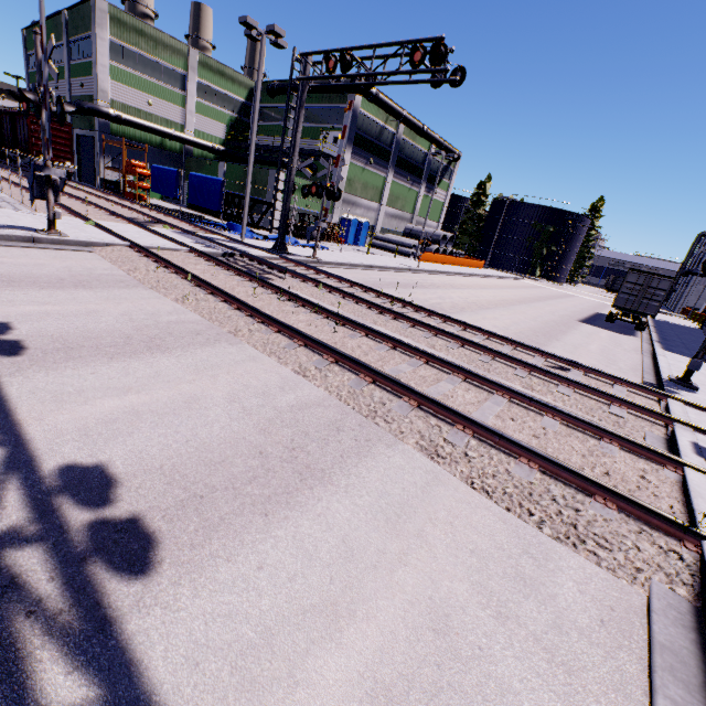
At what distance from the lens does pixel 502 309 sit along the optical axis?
1919 centimetres

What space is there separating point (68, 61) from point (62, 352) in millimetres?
48136

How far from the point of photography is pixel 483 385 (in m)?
7.16

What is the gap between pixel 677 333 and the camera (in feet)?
82.5

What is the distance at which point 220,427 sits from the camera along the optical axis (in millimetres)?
4336

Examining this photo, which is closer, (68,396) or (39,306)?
(68,396)

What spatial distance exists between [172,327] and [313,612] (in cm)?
595

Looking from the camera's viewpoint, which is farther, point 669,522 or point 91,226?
point 91,226

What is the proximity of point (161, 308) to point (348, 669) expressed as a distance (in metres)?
7.54

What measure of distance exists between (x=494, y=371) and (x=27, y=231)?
14121 mm

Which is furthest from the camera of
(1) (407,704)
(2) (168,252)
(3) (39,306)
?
(2) (168,252)

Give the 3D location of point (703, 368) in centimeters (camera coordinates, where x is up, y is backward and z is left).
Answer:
(-64, -1402, -1391)

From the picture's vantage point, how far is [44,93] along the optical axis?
944 cm

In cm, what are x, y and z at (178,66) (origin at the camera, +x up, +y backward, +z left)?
(2889, -3562, 1765)

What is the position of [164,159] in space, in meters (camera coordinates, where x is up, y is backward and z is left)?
(20.74, -37.81, 20.15)

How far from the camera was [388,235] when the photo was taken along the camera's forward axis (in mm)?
44969

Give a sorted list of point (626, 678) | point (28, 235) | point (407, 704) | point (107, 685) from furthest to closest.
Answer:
1. point (28, 235)
2. point (626, 678)
3. point (407, 704)
4. point (107, 685)

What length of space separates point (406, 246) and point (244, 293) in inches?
1345

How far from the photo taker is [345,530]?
10.9ft

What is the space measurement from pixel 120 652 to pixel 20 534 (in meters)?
1.28

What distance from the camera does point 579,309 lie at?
28906mm

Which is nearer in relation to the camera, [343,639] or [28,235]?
[343,639]

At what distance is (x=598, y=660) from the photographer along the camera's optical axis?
270cm
